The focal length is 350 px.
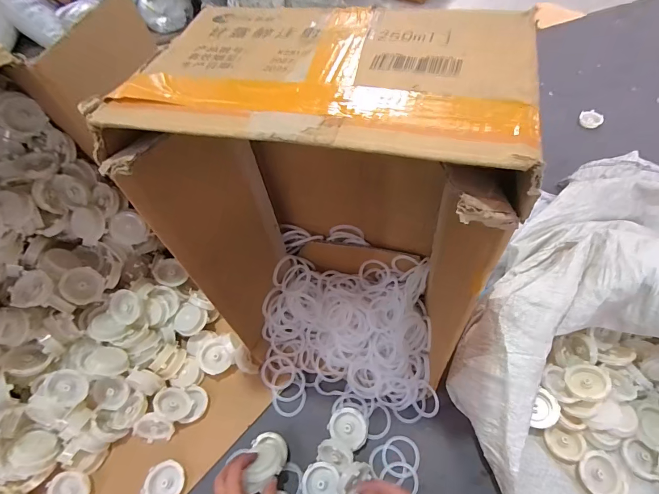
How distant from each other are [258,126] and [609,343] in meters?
0.651

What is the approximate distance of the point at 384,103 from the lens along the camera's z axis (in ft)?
0.751

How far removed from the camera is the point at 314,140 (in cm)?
21.8

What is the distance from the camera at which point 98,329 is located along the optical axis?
1.994 feet

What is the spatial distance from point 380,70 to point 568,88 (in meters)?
1.126

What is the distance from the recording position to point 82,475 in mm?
551

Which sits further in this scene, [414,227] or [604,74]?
[604,74]

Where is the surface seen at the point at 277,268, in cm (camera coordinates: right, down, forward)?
(-8.4, 3.8, 59.1)

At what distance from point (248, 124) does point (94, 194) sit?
501mm

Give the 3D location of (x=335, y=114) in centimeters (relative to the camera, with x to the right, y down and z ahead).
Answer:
(0.5, -8.3, 22.7)

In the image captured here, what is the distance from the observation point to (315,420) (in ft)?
1.901

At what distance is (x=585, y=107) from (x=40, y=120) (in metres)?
1.273

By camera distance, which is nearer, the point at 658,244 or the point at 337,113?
the point at 337,113

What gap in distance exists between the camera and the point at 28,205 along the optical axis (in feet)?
1.883

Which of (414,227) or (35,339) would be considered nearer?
(414,227)

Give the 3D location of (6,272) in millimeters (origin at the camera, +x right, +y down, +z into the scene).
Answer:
(-496, 42, 587)

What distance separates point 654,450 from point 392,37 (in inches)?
25.63

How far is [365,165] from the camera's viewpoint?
0.461m

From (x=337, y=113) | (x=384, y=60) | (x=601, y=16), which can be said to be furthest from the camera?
(x=601, y=16)

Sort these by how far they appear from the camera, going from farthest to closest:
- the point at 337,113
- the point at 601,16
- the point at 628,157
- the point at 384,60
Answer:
the point at 601,16 → the point at 628,157 → the point at 384,60 → the point at 337,113

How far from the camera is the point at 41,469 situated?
0.540m

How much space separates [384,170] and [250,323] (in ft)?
1.068

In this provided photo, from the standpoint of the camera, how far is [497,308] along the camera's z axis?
1.646 feet
